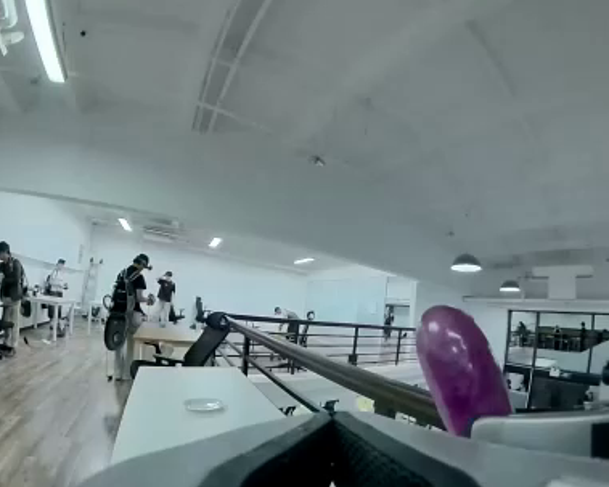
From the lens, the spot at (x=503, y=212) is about 13.2 feet away.
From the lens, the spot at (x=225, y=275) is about 24.2 feet away.
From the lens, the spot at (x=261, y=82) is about 8.8 feet away.
